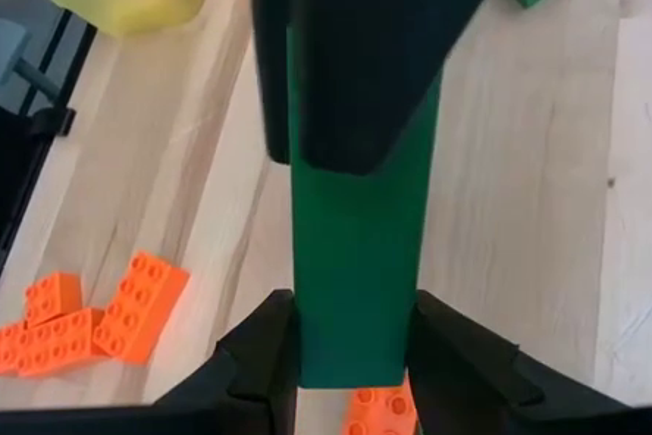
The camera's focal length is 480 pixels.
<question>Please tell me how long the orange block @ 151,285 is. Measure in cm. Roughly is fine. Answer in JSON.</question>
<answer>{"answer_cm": 6}</answer>
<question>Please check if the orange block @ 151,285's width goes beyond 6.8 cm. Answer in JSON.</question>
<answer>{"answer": false}</answer>
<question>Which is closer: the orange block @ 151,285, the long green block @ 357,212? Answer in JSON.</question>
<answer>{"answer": "long green block"}</answer>
